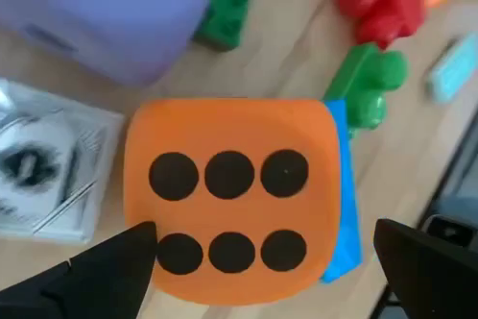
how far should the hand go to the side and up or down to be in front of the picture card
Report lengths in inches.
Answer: 4.2 inches left, then 0.6 inches up
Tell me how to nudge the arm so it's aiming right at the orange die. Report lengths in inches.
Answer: 0.4 inches left, then 0.5 inches up
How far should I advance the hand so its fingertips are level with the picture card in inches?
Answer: 1.2 inches
